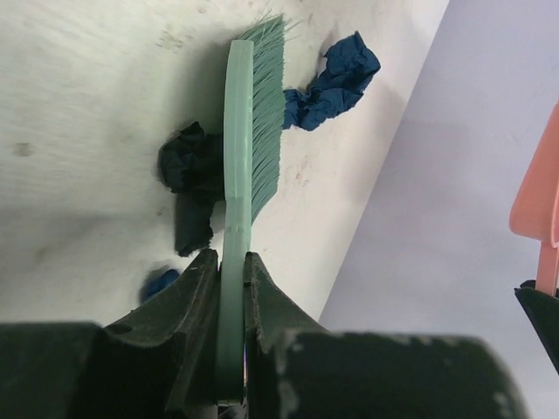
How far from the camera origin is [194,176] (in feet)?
0.609

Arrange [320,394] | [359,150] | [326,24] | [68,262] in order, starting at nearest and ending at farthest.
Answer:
[320,394] < [68,262] < [326,24] < [359,150]

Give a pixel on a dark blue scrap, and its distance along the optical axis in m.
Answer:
[334,83], 0.271 m

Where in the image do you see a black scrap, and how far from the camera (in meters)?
[190, 175], 0.184 meters

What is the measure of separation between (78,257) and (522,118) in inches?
22.11

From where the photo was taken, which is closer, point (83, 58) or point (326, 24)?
point (83, 58)

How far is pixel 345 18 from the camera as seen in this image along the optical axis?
284 mm

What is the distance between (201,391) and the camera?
75mm

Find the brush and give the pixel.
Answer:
(251,131)

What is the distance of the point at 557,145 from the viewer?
32.5 centimetres

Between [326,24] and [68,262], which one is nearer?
[68,262]

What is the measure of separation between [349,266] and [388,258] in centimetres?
6.0

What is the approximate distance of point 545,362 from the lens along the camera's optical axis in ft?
1.627

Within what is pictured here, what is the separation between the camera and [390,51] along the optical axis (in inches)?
15.48

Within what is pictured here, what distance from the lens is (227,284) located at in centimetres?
11.3

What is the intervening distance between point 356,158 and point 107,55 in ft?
1.085

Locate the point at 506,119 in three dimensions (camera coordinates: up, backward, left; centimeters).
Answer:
(12.0, -52.8, -29.9)

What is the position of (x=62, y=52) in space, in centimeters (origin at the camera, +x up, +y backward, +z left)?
(5.2, -11.9, 7.2)

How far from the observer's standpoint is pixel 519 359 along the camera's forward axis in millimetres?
507

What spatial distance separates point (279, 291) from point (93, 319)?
0.403ft
